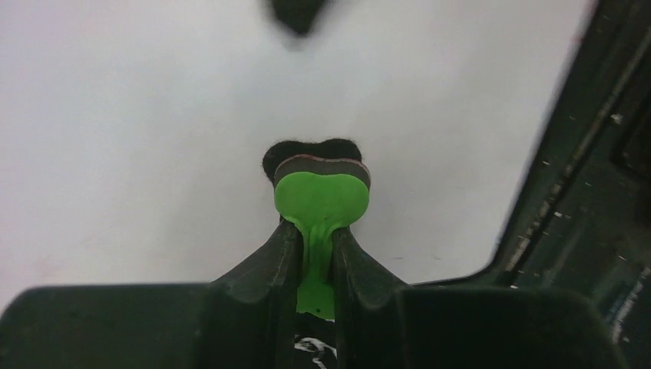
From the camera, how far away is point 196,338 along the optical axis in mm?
32

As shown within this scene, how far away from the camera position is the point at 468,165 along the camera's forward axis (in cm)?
20.8

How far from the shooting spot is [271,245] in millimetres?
109

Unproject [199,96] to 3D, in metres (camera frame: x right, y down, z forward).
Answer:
(-0.076, -0.058, 0.210)

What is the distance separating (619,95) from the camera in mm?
210

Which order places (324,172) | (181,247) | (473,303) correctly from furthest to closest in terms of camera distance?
(181,247)
(324,172)
(473,303)

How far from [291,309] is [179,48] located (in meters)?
0.191

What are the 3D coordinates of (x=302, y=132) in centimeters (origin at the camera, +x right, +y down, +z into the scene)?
(-1.1, -3.5, 20.9)

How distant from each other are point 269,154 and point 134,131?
8.7 centimetres

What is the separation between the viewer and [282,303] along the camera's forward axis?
2.81 inches

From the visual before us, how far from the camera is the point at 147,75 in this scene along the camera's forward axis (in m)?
0.211

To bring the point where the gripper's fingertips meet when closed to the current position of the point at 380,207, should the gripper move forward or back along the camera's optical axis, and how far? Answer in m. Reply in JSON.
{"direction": "forward", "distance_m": 0.058}

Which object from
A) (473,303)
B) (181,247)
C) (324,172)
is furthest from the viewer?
(181,247)

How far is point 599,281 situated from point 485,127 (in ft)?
0.396

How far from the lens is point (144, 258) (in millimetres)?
206

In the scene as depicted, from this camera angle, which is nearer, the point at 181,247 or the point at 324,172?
the point at 324,172

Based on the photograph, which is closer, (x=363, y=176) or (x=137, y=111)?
(x=363, y=176)

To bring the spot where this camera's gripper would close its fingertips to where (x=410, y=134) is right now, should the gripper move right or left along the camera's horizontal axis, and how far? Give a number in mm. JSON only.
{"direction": "right", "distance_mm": 60}

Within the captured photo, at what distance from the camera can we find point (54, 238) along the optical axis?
0.207m

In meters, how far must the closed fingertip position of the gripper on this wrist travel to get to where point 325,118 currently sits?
0.086

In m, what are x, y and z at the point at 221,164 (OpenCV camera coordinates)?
(-0.062, -0.014, 0.208)

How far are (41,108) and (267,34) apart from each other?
0.153 meters

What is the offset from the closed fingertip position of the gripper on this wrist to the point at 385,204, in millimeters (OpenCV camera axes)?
(44, -8, 58)

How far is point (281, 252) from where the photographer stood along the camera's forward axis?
4.03 inches

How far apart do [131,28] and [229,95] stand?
7.8cm

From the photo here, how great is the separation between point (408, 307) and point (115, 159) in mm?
226
